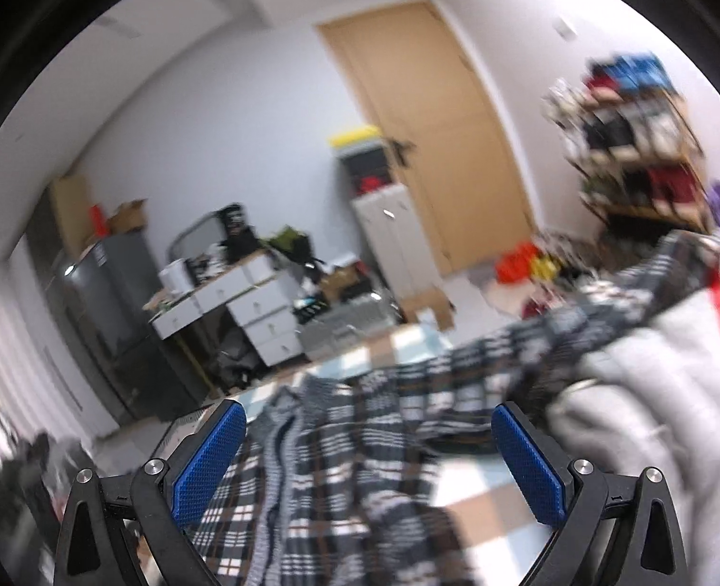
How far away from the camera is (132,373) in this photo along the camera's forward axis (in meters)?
1.56

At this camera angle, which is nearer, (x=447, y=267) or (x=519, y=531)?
(x=519, y=531)

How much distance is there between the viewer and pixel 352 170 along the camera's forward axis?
1.44 m

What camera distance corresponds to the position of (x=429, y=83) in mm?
1599

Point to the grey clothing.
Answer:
[657,391]

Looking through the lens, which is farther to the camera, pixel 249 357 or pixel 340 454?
pixel 249 357

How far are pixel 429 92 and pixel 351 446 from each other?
208.4cm

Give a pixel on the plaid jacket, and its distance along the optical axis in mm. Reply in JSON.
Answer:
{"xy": [323, 486], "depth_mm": 310}

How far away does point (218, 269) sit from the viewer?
1516 mm

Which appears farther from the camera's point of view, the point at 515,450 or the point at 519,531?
the point at 519,531

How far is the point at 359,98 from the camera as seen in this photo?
1.62 meters

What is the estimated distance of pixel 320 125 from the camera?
5.477 ft

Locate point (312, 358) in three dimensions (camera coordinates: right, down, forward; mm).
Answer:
(-227, 314, 1367)

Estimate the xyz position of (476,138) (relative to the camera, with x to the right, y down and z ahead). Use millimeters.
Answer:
(790, -1092, 1721)

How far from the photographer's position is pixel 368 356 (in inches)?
23.95

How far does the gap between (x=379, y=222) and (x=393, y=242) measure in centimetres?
12.2

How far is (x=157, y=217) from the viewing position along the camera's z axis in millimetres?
1733

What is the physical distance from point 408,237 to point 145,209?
1906 millimetres

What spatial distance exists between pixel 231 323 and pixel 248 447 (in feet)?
5.07
